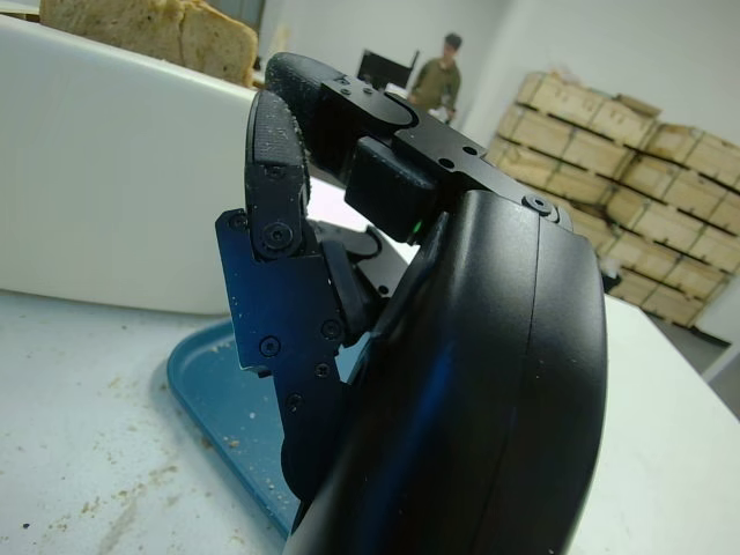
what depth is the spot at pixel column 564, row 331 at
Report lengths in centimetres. 6.1 centimetres
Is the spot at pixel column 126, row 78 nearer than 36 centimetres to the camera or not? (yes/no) yes
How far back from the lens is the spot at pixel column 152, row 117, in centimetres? 18.1 centimetres
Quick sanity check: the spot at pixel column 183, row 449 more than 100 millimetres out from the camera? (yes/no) yes
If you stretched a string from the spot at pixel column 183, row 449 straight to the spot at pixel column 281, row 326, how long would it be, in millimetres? 173 millimetres
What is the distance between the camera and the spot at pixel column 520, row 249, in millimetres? 70 millimetres
